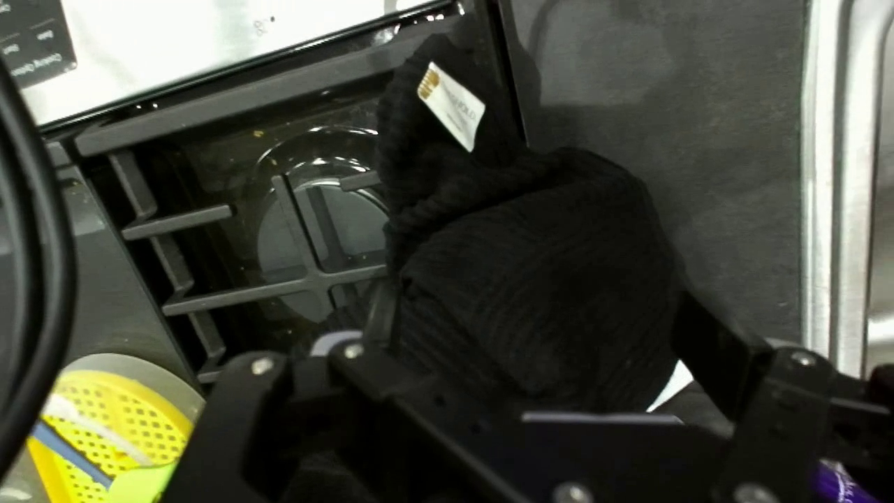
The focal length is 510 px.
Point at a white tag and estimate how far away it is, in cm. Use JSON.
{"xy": [457, 107], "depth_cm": 25.9}
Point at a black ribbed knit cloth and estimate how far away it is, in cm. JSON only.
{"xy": [532, 259], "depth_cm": 23.0}
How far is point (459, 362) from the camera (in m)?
0.218
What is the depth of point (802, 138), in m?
0.352
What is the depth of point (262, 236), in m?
0.369
